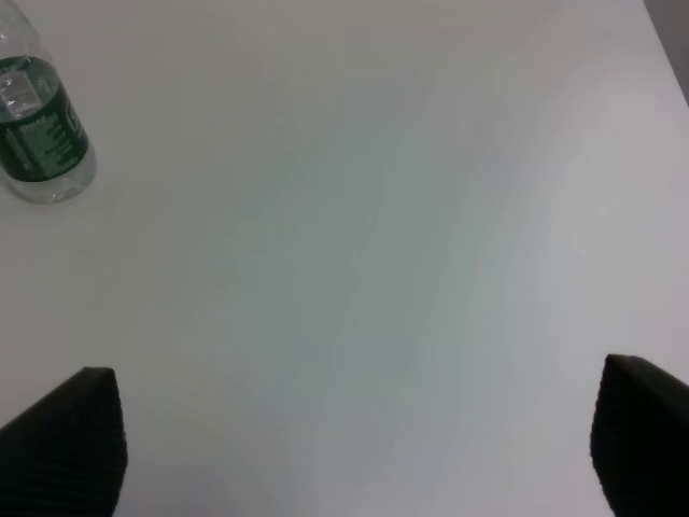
- Which of the bottle at x=40, y=139 and the spot at pixel x=148, y=108 is the camera farther from?
= spot at pixel x=148, y=108
- How far away does the spot at pixel x=83, y=417 sit from the point where this was shot? Report lengths in cm. Just the number.
= 10.3
- What's the camera's distance to the spot at pixel x=560, y=438? Report lengths in cm. Just the number.
= 33.8
